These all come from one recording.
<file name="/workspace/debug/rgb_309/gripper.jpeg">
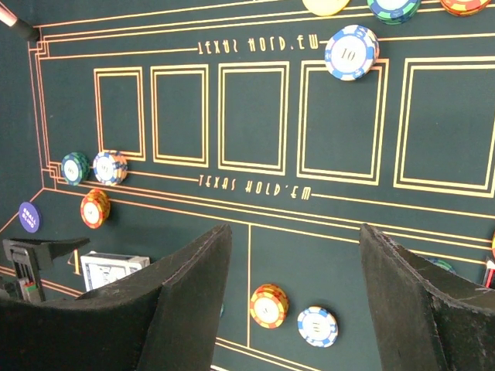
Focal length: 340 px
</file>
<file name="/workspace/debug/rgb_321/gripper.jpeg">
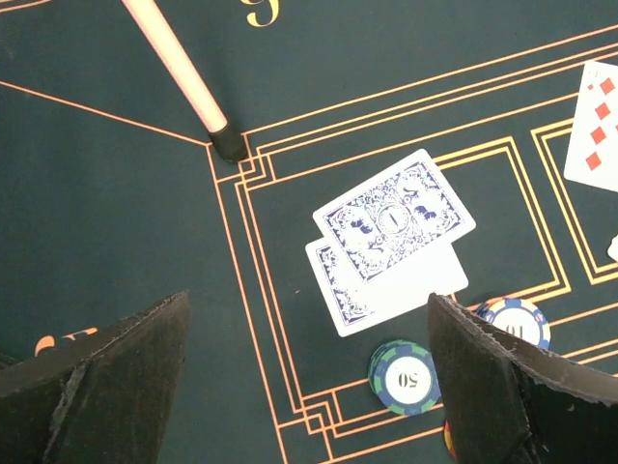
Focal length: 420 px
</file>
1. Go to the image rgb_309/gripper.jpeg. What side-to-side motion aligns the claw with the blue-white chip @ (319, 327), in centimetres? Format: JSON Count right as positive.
{"right_cm": 2.5}
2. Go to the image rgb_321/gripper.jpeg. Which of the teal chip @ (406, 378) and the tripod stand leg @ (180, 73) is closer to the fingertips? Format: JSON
{"answer": "teal chip"}
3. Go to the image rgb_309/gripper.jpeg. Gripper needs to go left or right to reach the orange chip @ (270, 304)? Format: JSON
{"answer": "left"}
